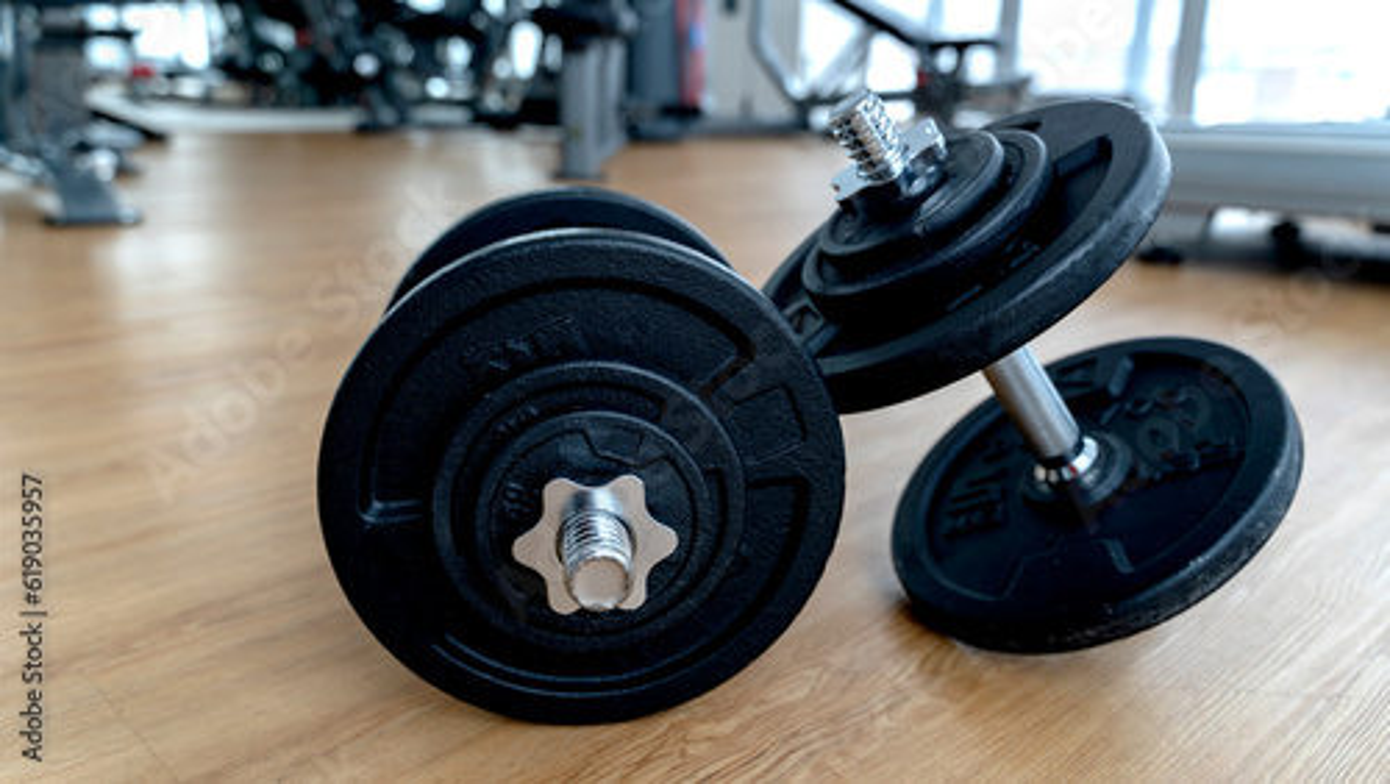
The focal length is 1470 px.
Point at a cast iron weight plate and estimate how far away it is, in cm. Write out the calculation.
Location: (582, 418)
Opposite edges: (321, 512), (838, 423)
Span in pixels = √((838 − 321)² + (512 − 423)²) = 525 px
Real span ≈ 21.7 cm
Distance from the camera = focal length × real span / span in pixels = 1470 × 21.7 / 525 = 60.8 cm
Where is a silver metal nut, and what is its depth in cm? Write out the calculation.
Location: (596, 546)
Opposite edges: (518, 562), (671, 529)
Span in pixels = √((671 − 518)² + (562 − 529)²) = 157 px
Real span ≈ 6.2 cm
Distance from the camera = focal length × real span / span in pixels = 1470 × 6.2 / 157 = 58.1 cm
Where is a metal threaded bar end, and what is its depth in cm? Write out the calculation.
Location: (596, 560)
Opposite edges: (590, 510), (604, 610)
Span in pixels = √((604 − 590)² + (610 − 510)²) = 101 px
Real span ≈ 3.9 cm
Distance from the camera = focal length × real span / span in pixels = 1470 × 3.9 / 101 = 56.8 cm
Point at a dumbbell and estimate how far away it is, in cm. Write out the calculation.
Location: (1060, 437)
Opposite edges: (865, 93), (1166, 615)
Span in pixels = √((1166 − 865)² + (615 − 93)²) = 603 px
Real span ≈ 28.4 cm
Distance from the camera = focal length × real span / span in pixels = 1470 × 28.4 / 603 = 69.2 cm
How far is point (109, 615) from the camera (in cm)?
74.0
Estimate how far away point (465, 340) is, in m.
0.595
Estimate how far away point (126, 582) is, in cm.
77.8
